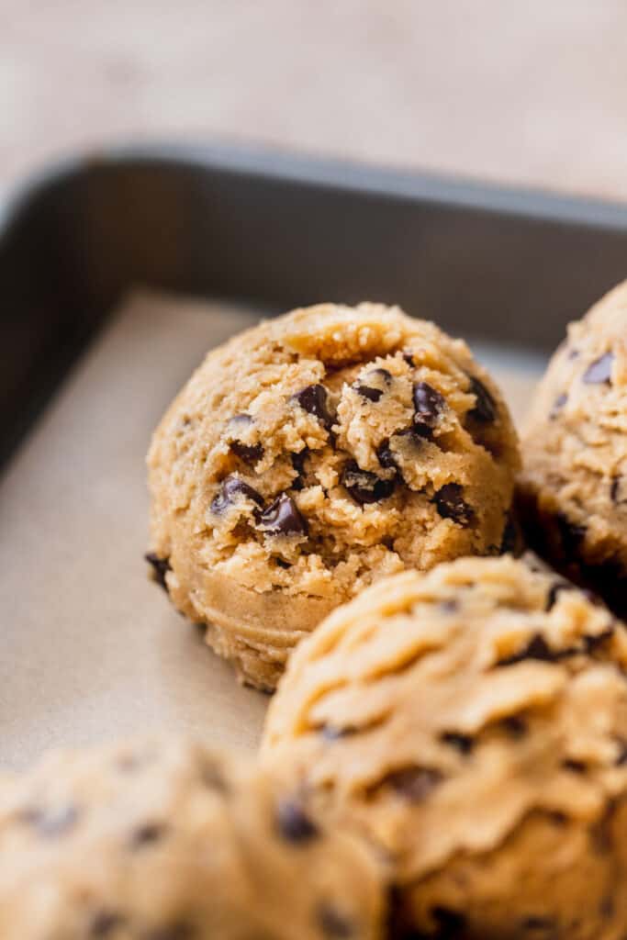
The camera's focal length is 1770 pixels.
<question>How much jaw opening does the cookie dough ball at (323, 473) require (mm)?</question>
<answer>53 mm</answer>
<question>Depth comparison between the cookie dough ball at (323, 473) and the chocolate chip at (531, 653): which is farther?</question>
<answer>the cookie dough ball</answer>
